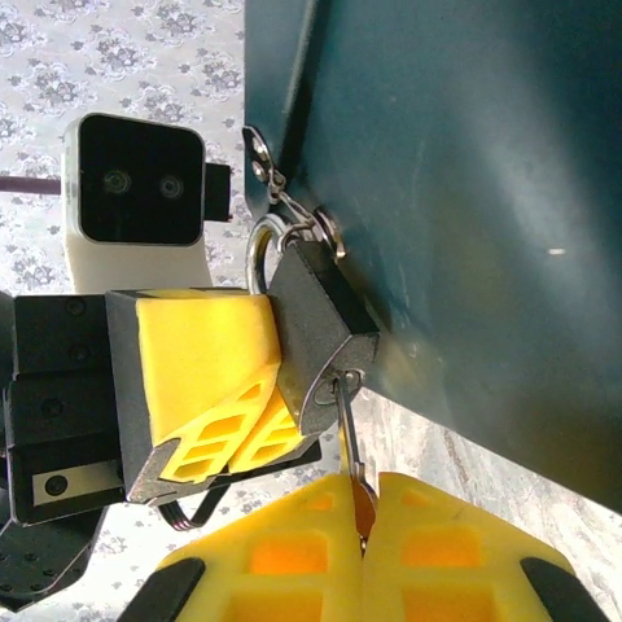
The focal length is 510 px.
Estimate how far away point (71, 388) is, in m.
0.155
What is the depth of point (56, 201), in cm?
63.4
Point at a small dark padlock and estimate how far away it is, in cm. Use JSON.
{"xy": [327, 331], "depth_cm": 9.7}
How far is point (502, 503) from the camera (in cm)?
26.3
